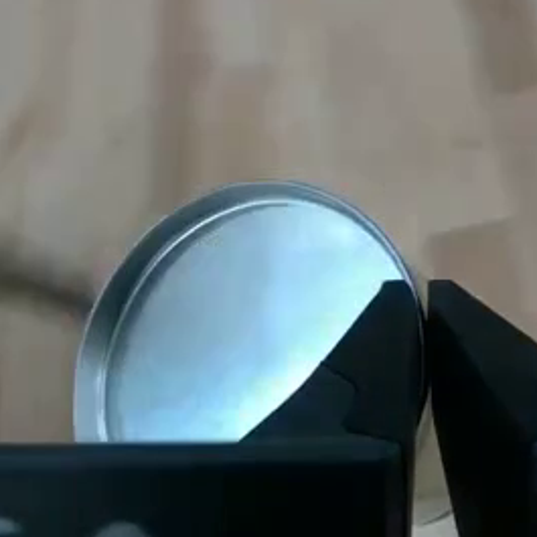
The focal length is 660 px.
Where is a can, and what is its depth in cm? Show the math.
Position in the image: (238, 292)
Opposite edges: (76, 394), (381, 233)
Size in the image = sqrt((381 - 76)^2 + (394 - 233)^2) = 345 px
True size: about 6.9 cm
Distance = focal length * true size / size in the image = 660 * 6.9 / 345 = 13.2 cm
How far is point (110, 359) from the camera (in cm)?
13.2
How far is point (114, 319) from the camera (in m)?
0.134
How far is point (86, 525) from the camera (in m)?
0.036
